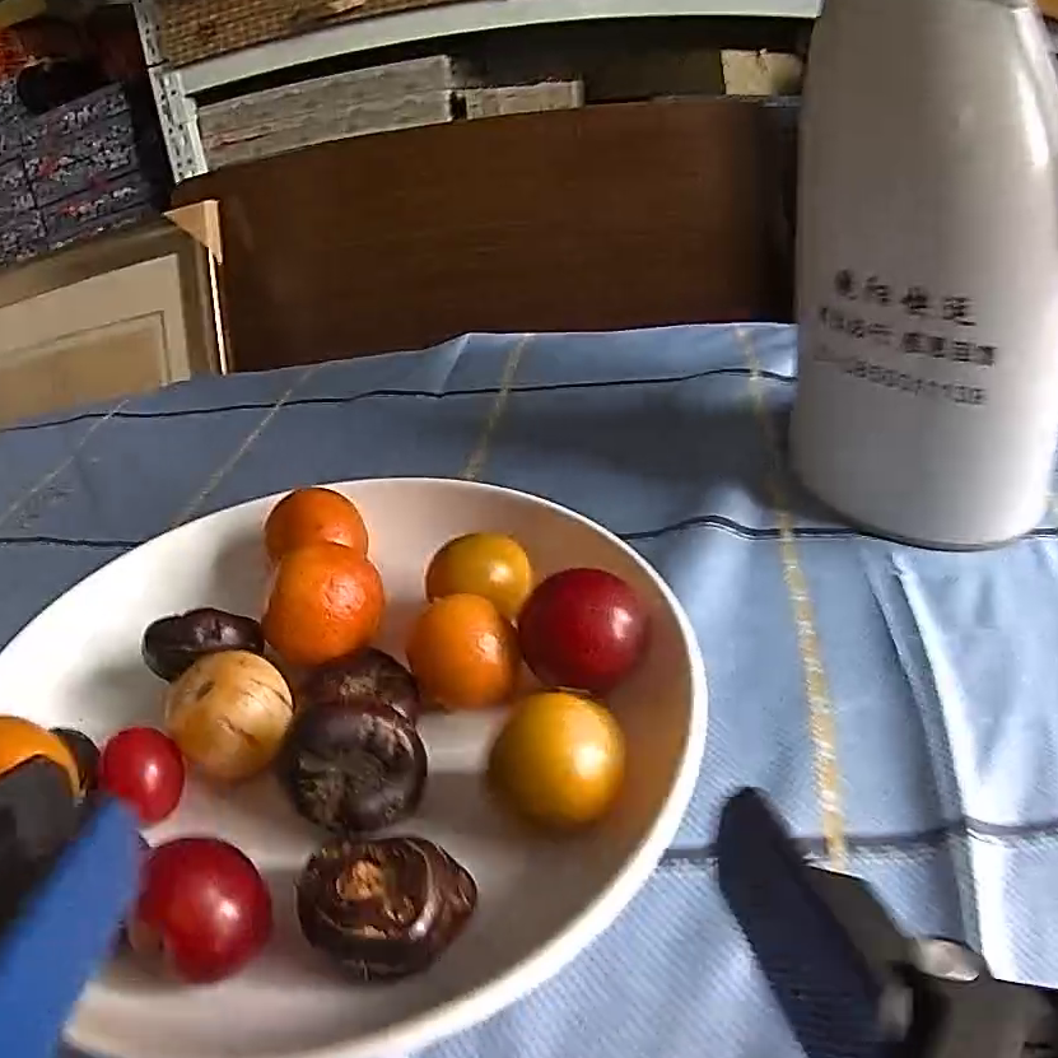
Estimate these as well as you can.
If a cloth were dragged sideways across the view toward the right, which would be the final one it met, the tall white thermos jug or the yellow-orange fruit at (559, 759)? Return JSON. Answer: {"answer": "the tall white thermos jug"}
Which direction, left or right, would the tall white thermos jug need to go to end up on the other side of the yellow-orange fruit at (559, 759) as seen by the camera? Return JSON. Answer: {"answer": "left"}
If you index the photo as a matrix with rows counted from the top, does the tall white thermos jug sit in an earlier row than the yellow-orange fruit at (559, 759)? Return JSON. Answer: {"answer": "yes"}
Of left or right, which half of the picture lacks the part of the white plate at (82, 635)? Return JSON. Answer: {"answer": "right"}
